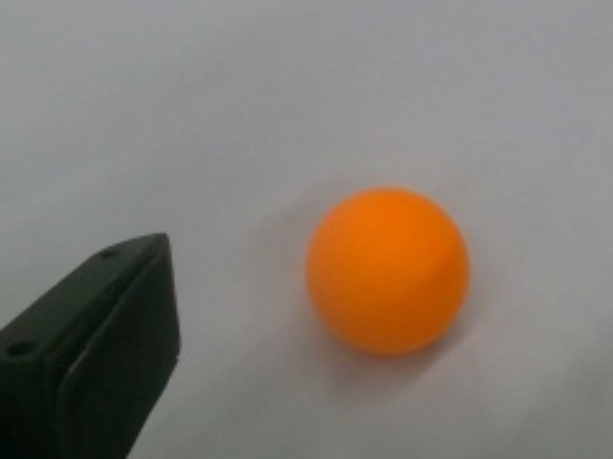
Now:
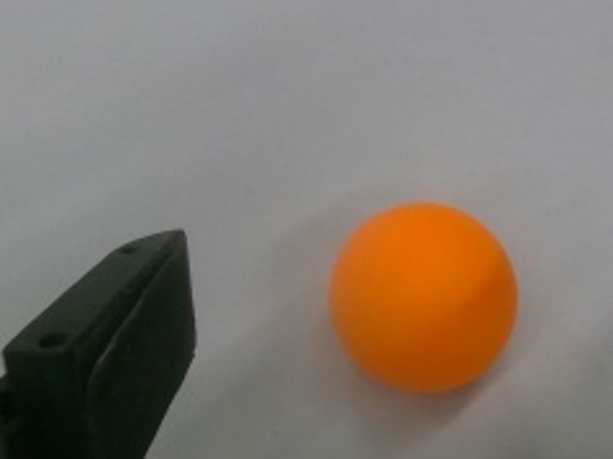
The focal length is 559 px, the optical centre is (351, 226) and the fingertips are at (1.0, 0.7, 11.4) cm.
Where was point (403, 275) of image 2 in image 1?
[369, 254]
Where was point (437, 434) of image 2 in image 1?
[403, 390]
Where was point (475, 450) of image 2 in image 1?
[438, 404]
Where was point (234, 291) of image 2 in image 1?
[216, 275]
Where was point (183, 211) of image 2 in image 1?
[168, 201]
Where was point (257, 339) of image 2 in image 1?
[239, 319]
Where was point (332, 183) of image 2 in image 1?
[306, 174]
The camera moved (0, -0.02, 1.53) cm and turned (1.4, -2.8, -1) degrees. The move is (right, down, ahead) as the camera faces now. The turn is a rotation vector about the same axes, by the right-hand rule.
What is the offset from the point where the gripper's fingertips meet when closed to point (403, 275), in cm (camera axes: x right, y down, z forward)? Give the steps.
Match in image 1: (369, 254)
Lens distortion: small
Without the rotation = (369, 254) rotated by (-1.4, 2.8, 1) degrees = (396, 268)
Shift in x = 396 - 403 = -7 px, too small to triangulate
Depth ≈ 10.6 cm
Right of the camera = (x - centre x) * depth / focal length = (403 - 351) * 10.6 / 559 = 1.0 cm
Down from the camera = (y - centre y) * depth / focal length = (275 - 226) * 10.6 / 559 = 0.9 cm
From the fingertips = (right, down, depth) - fingertips = (1.0, 0.9, 10.6) - (1.0, 0.7, 11.4) = (0.0, 0.2, -0.8) cm
Between the fingers? yes
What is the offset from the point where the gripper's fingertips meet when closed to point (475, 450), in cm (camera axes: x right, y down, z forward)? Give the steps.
Match in image 1: (438, 404)
Lens distortion: small
Without the rotation = (438, 404) rotated by (-1.4, 2.8, 1) degrees = (464, 423)
Shift in y = 423 - 450 = -27 px
Pixels from centre = 423 - 226 = 197 px
Depth = (focal length * move down - pixels from centre * move ahead) / shift = (559 * (-0.02) - 197 * 1.53) / (-27) = (-11.18 - 301.41) / (-27) = -312.59 / (-27) = 11.6 cm
Right of the camera = (x - centre x) * depth / focal length = (475 - 351) * 11.6 / 559 = 2.6 cm
Down from the camera = (y - centre y) * depth / focal length = (450 - 226) * 11.6 / 559 = 4.6 cm
From the fingertips = (right, down, depth) - fingertips = (2.6, 4.6, 11.6) - (1.0, 0.7, 11.4) = (1.6, 3.9, 0.2) cm
Between the fingers? no
